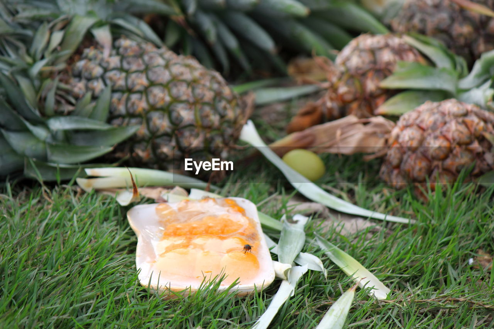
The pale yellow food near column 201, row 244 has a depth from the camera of 21.2 inches.
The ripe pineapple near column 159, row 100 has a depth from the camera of 25.8 inches.
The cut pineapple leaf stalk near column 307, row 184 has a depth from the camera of 26.1 inches.
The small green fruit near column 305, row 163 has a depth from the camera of 27.4 inches.
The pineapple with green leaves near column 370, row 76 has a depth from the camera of 29.3 inches.
